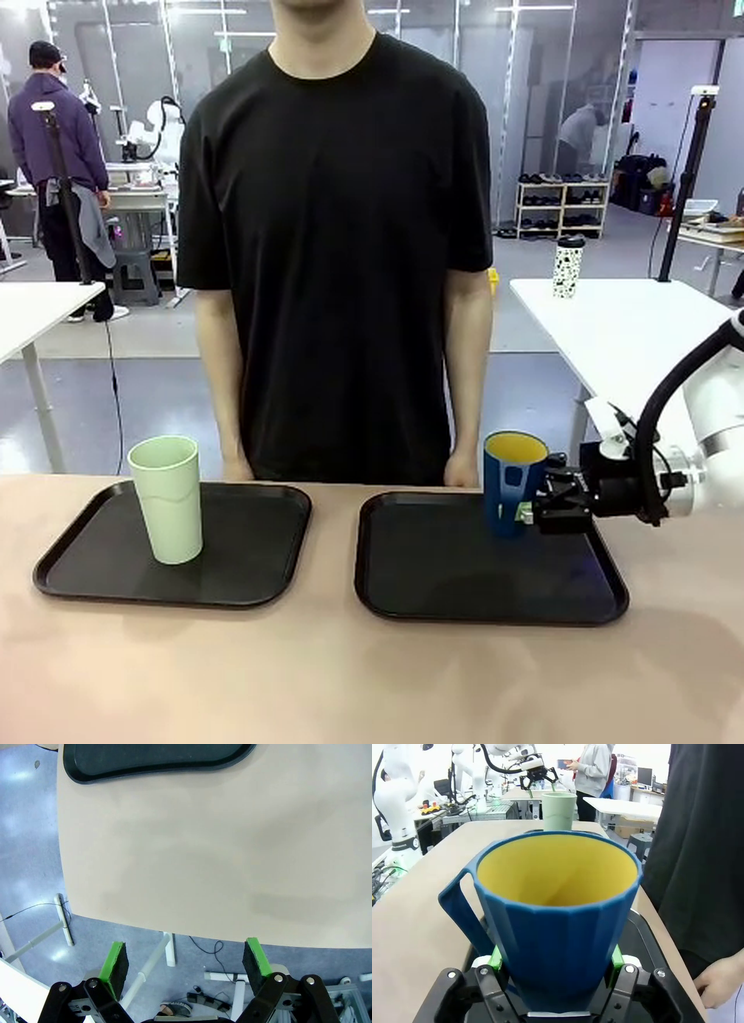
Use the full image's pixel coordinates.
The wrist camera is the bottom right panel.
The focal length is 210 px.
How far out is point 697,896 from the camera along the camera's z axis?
29.0cm

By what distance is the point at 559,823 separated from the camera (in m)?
0.501

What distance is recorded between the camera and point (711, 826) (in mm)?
247

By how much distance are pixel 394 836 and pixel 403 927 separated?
1.840 feet

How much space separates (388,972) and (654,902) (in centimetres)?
51.1

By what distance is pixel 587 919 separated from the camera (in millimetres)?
65

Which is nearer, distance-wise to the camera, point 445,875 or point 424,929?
point 424,929

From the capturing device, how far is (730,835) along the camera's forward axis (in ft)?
0.734

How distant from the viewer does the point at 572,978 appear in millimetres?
86

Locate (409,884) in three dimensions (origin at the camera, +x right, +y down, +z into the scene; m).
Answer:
(-0.358, -0.008, 0.419)

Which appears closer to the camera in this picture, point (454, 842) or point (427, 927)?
point (427, 927)

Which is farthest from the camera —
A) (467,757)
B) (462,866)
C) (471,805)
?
(471,805)

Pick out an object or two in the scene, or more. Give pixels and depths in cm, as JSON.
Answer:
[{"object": "mug", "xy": [558, 919], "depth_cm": 6.3}]

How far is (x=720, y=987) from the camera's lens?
0.788 ft

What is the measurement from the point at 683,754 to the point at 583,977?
1.386 feet

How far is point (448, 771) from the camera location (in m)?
1.813

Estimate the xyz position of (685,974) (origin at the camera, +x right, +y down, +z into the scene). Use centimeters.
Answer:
(18.3, 12.5, 24.8)

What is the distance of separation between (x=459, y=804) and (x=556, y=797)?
6.010 feet
